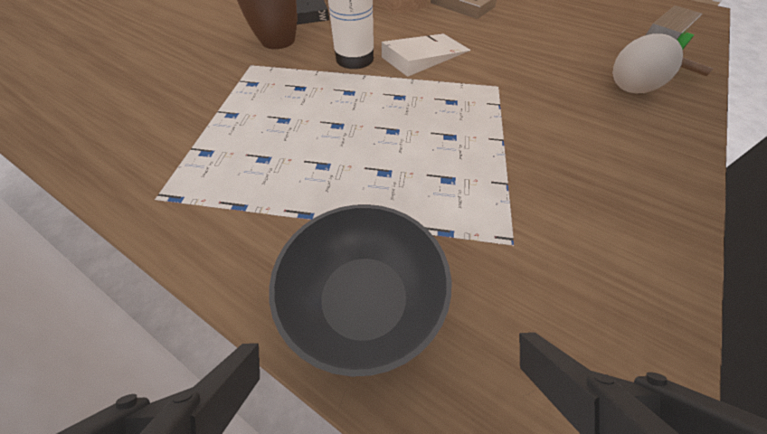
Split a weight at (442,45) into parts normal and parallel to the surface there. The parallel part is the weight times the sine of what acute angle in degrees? 10
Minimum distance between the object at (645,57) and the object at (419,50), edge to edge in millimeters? 160
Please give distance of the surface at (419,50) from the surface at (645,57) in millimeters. 232
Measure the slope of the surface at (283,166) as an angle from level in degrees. 0
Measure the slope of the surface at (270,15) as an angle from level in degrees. 83
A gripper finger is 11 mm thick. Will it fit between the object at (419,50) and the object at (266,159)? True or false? false
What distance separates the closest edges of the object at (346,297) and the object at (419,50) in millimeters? 221
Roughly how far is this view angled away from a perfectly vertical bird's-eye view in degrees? 35
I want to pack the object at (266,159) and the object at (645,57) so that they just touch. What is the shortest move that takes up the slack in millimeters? 122
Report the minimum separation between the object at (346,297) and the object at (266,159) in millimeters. 20
